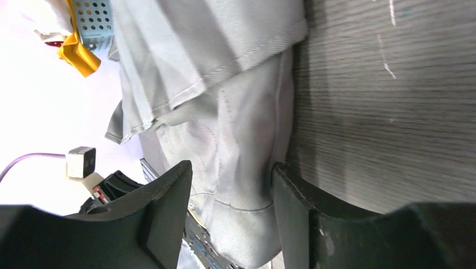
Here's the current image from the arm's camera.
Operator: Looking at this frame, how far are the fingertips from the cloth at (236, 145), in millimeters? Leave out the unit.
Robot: 16
